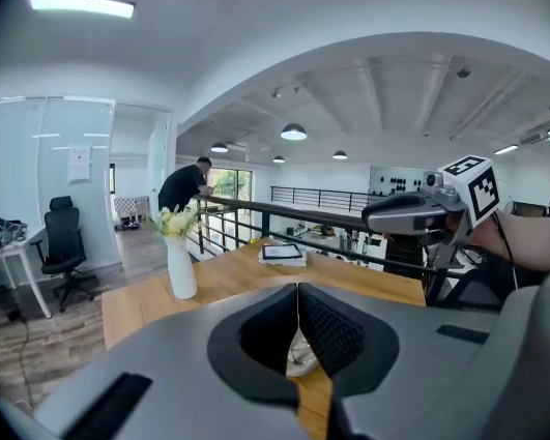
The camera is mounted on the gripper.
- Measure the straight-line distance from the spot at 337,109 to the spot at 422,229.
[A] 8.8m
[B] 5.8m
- [B]
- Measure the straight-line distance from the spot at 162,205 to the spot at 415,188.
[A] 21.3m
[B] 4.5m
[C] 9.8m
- [C]
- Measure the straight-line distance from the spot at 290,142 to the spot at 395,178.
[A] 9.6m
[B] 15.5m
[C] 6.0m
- [C]
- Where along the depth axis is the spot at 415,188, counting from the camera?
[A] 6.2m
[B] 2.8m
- [A]
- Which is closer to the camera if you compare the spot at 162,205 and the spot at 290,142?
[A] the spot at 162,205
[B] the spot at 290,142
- [A]
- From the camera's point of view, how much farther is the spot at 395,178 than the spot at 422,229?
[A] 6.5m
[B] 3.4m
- [A]
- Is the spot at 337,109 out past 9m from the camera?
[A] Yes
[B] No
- [B]
